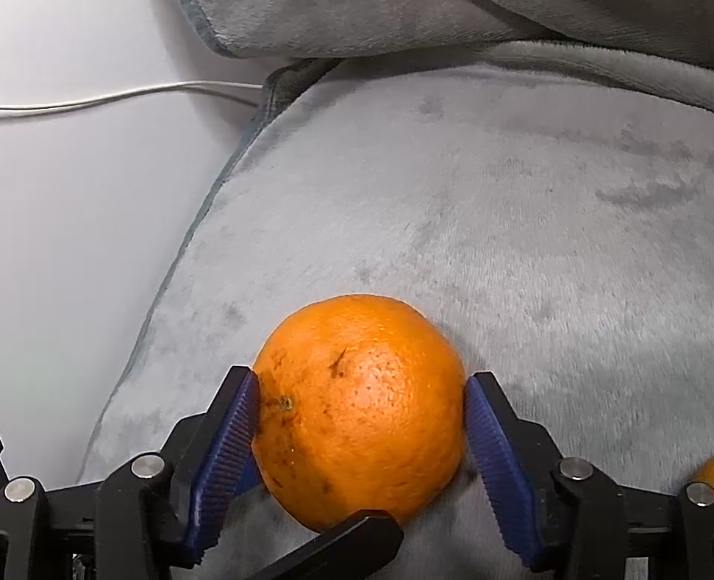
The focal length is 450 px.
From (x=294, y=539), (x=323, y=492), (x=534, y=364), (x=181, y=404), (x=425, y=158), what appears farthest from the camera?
(x=181, y=404)

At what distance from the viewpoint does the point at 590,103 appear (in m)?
0.156

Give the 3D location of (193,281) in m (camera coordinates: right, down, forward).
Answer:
(-0.104, -0.005, 0.274)

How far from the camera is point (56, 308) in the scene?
0.840ft

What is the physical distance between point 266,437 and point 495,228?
0.110m

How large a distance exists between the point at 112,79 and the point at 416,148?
195 millimetres

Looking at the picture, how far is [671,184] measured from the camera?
0.414 ft

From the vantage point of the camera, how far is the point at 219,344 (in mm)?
236

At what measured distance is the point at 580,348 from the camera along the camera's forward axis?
130 mm

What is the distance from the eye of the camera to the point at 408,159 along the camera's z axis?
203mm

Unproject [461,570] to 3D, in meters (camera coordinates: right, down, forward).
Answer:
(0.034, 0.092, 0.125)

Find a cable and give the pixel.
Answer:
(23, 106)

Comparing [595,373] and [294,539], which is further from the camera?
[294,539]

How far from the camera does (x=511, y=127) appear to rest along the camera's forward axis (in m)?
0.175

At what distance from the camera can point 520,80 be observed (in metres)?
0.181

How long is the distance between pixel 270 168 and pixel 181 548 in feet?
0.776

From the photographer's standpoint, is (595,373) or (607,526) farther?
(595,373)

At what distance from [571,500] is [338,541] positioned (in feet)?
0.178
